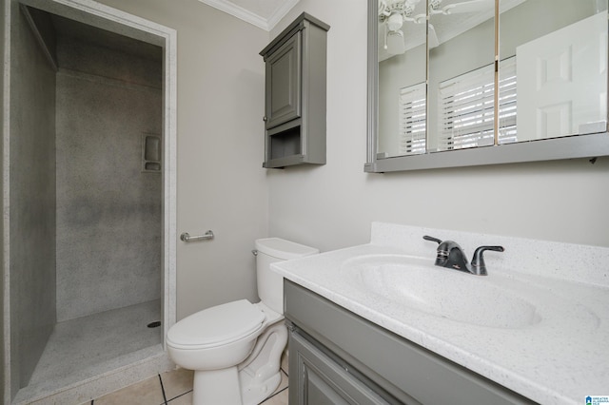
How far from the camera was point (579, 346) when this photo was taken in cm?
37

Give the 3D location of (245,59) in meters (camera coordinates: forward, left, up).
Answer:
(1.82, 0.44, 1.07)

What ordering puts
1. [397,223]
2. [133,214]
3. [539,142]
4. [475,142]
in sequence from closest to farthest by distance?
[539,142] → [475,142] → [397,223] → [133,214]

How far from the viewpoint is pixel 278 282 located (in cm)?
141

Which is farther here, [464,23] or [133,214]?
[133,214]

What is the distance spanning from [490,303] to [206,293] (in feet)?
5.20

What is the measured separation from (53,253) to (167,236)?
1223 mm

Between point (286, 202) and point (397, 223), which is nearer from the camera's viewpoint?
point (397, 223)

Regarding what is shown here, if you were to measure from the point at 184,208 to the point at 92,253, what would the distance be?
1.26 meters

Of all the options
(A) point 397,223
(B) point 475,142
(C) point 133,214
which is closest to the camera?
(B) point 475,142

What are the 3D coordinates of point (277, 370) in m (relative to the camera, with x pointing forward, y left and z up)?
(1.45, 0.16, -1.00)

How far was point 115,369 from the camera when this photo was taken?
138 centimetres

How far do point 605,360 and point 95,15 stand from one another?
219 centimetres

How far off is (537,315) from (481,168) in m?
0.48

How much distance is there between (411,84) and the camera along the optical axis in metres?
1.02

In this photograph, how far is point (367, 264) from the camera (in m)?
0.85

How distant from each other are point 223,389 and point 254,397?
0.21 metres

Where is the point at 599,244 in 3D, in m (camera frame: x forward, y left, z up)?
(0.63, -0.76, -0.11)

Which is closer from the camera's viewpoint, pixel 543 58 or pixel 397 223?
pixel 543 58

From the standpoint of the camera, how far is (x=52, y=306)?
188 cm

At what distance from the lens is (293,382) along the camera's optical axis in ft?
2.53

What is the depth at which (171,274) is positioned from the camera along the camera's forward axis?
5.02ft

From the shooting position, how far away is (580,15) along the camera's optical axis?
635mm
